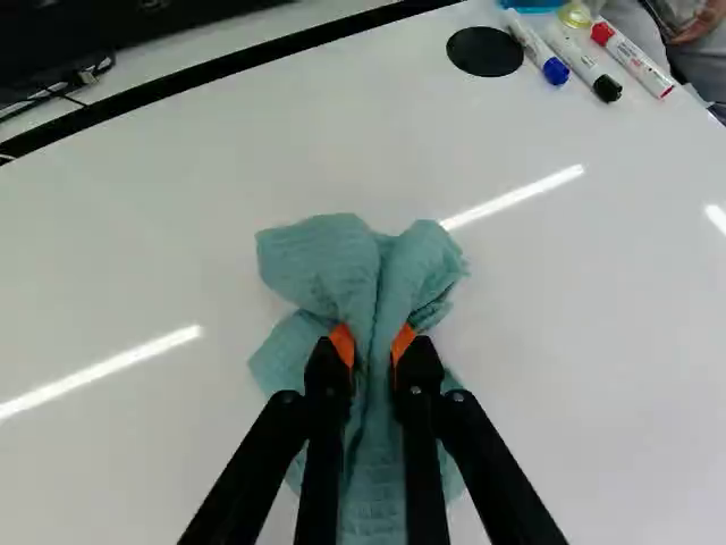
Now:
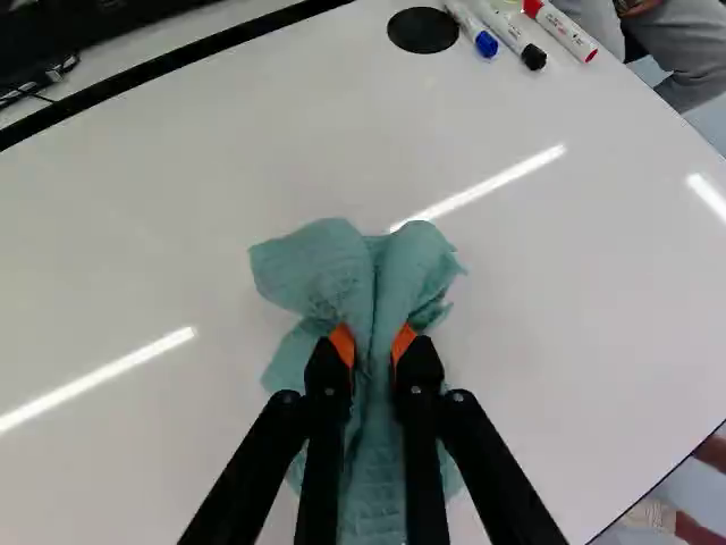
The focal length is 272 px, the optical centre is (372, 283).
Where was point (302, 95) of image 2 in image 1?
[354, 115]
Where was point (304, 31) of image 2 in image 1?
[357, 46]
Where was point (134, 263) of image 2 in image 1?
[163, 294]
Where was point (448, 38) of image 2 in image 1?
[512, 62]
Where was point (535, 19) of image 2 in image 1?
[605, 47]
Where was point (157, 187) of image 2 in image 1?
[193, 208]
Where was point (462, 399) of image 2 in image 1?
on the gripper
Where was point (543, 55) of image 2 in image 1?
[618, 87]
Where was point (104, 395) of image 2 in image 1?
[122, 448]
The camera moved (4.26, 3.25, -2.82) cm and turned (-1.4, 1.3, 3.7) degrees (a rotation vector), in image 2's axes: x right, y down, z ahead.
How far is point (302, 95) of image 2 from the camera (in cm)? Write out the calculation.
In image 1: (354, 115)
Lens distortion: small
Corrected for the turn = (354, 115) rotated by (1.4, -1.3, -3.7) degrees = (336, 107)
Disparity in x = 336 − 302 = 34 px
Pixels from centre = 336 − 372 = -36 px
Depth = (focal length × move right − pixels from centre × move ahead) ÷ disparity = (272 × 4.26 − (-36) × (-2.82)) ÷ 34 = (1158.72 − 101.52) ÷ 34 = 1057.2 ÷ 34 = 31.1 cm
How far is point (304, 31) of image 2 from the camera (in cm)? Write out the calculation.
In image 1: (357, 46)
Lens distortion: small
Corrected for the turn = (357, 46) rotated by (1.4, -1.3, -3.7) degrees = (335, 35)
Disparity in x = 335 − 304 = 31 px
Pixels from centre = 335 − 372 = -37 px
Depth = (focal length × move right − pixels from centre × move ahead) ÷ disparity = (272 × 4.26 − (-37) × (-2.82)) ÷ 31 = (1158.72 − 104.34) ÷ 31 = 1054.38 ÷ 31 = 34.0 cm
